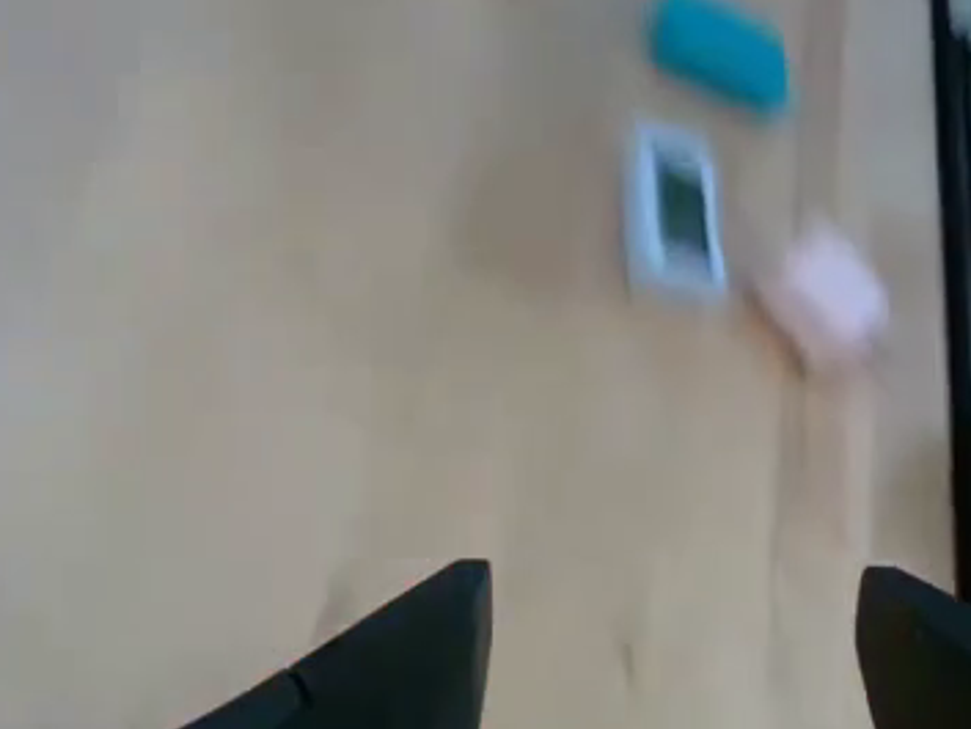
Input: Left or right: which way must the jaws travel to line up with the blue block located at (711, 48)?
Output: Right
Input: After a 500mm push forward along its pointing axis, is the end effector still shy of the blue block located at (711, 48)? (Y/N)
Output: N
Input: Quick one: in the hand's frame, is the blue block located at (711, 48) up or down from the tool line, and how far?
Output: Up by 86mm
